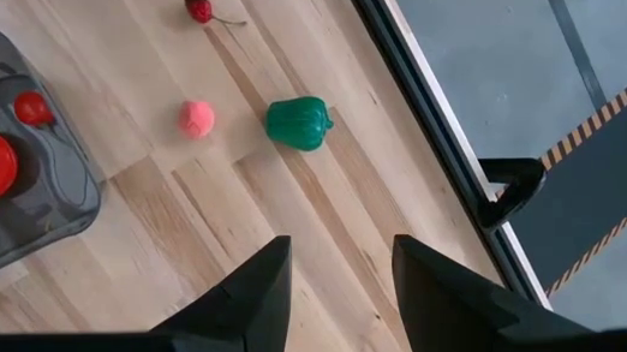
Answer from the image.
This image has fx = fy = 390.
Any idea how far the green pepper at (299, 123) is from pixel (515, 144) in metres? Digits only. 1.451
Any idea how far pixel (141, 131) is from pixel (623, 39) in metres? Digits only. 2.130
Any idea how far pixel (471, 166) is from pixel (298, 198) in metres? Digits only. 0.191
